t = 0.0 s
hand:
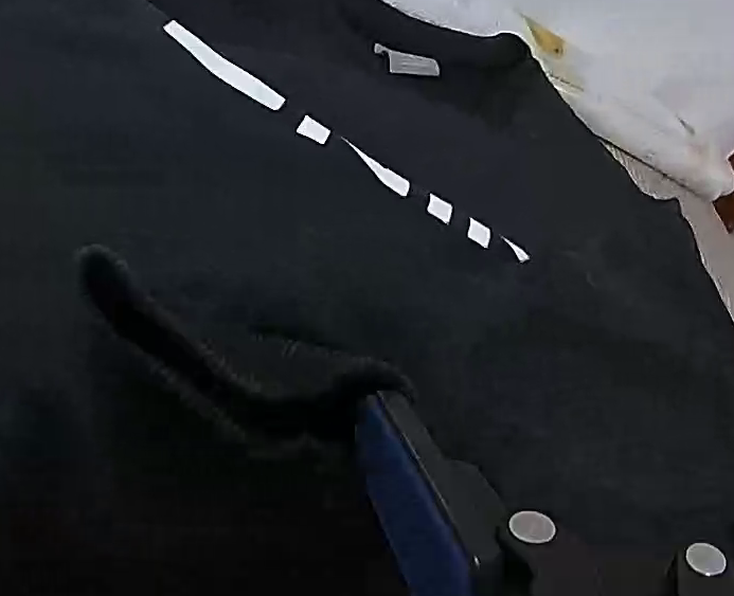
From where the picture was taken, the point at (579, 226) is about 365 millimetres away.
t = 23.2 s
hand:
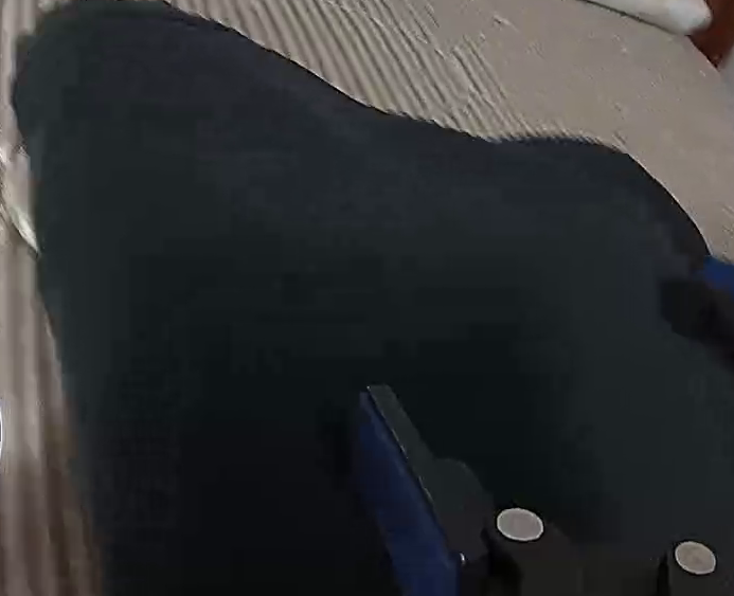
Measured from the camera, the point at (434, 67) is 315 millimetres away.
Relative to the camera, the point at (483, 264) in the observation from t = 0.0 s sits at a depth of 281 millimetres.
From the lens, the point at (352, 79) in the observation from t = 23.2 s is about 278 millimetres away.
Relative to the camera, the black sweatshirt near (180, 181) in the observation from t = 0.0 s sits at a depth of 197 millimetres.
